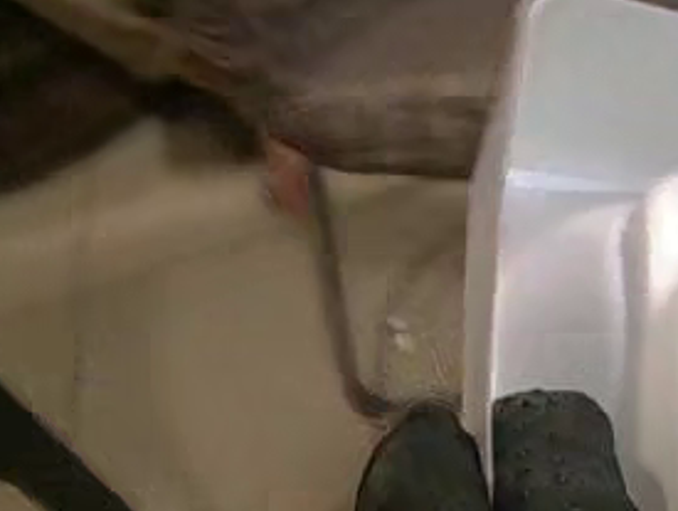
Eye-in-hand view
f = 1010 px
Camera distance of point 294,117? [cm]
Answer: 68.3 centimetres.
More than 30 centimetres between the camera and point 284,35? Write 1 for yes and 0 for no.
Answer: 1
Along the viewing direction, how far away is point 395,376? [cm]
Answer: 99.5 centimetres.
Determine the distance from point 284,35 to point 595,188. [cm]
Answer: 55.3 centimetres.
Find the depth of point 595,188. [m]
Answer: 0.138 metres.
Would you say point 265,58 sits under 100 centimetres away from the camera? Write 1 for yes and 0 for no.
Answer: 1
